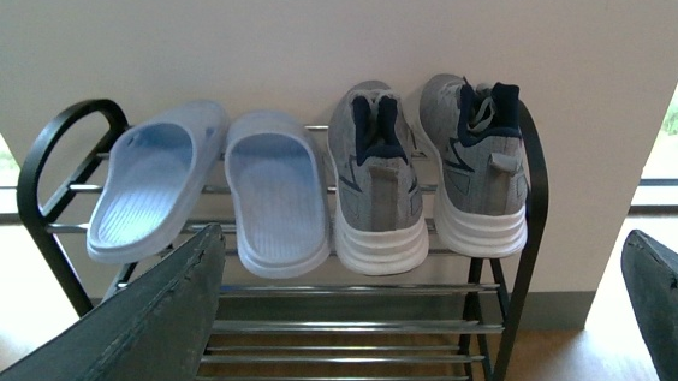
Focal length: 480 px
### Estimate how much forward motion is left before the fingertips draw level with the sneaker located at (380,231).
Approximately 9.3 inches.

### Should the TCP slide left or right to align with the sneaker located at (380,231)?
That's left.

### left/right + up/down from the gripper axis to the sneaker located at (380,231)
You'd move 0.5 inches left and 8.1 inches down.

